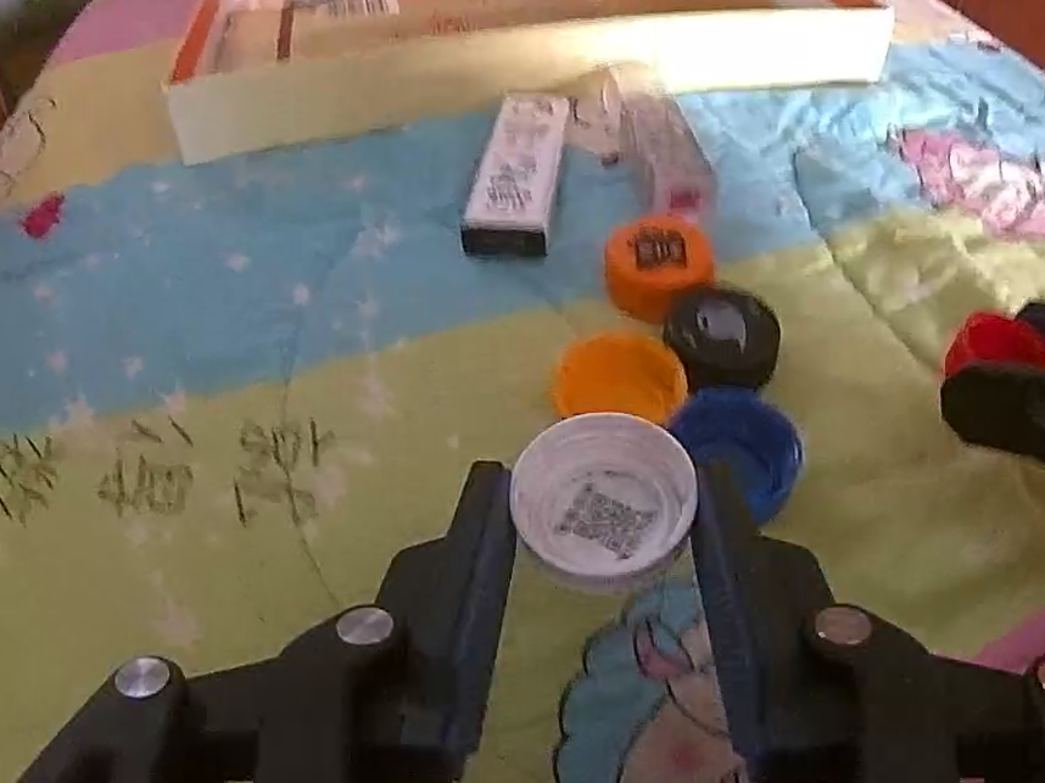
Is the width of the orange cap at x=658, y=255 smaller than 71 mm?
yes
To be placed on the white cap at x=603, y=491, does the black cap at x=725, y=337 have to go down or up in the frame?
down
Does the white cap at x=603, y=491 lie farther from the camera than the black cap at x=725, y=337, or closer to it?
closer
